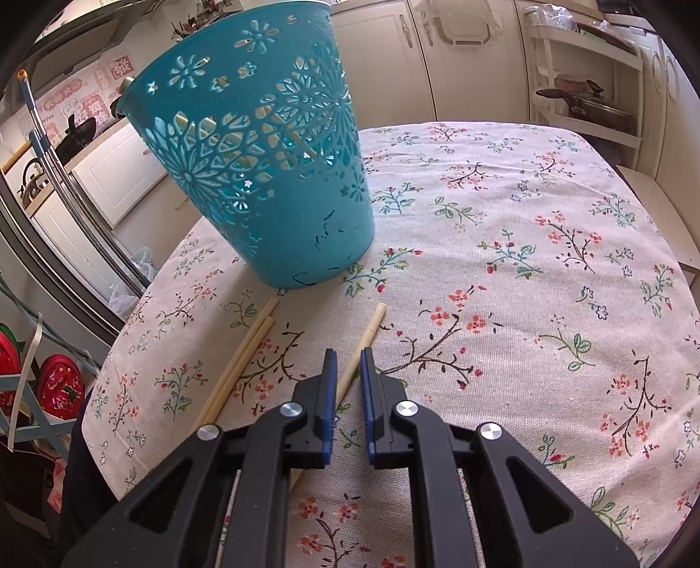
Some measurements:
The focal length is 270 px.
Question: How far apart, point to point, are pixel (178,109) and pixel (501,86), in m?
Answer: about 1.026 meters

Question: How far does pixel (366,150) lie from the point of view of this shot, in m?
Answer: about 0.289 meters

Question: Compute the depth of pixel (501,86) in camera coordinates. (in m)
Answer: about 0.612 meters

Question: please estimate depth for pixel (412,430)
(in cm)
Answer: about 7.2 centimeters

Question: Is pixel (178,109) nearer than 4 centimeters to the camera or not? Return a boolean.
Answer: false

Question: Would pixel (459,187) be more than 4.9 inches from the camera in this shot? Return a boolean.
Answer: true

